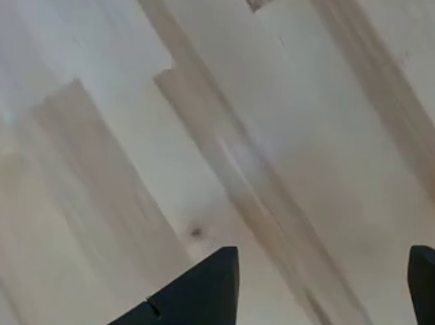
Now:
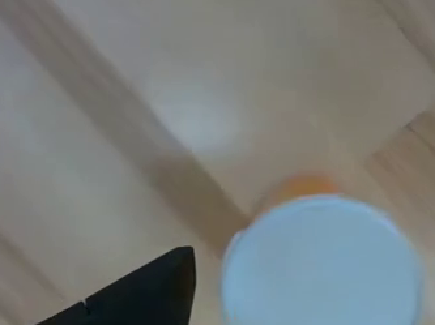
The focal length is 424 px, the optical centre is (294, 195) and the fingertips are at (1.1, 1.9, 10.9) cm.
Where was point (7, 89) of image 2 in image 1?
[303, 52]
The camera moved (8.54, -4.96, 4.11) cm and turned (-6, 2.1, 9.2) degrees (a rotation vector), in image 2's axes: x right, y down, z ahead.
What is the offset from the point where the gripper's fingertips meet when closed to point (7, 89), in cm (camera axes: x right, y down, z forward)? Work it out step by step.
Same point in image 1: (303, 52)
Lens distortion: small
Corrected for the turn = (303, 52) rotated by (6, -2.1, -9.2) degrees = (260, 2)
Shift in x = 260 − 7 = 253 px
Pixels from centre = 260 − 294 = -34 px
Depth = (focal length × move right − pixels from centre × move ahead) ÷ shift = (424 × 8.54 − (-34) × 4.11) ÷ 253 = (3620.96 − (-139.74)) ÷ 253 = 3760.7 ÷ 253 = 14.9 cm
Right of the camera ≈ -10.3 cm
Down from the camera ≈ -3.8 cm
From the fingertips = (right, down, depth) − fingertips = (-10.3, -3.8, 14.9) − (1.1, 1.9, 10.9) = (-11.4, -5.7, 4.0) cm
Between the fingers? no
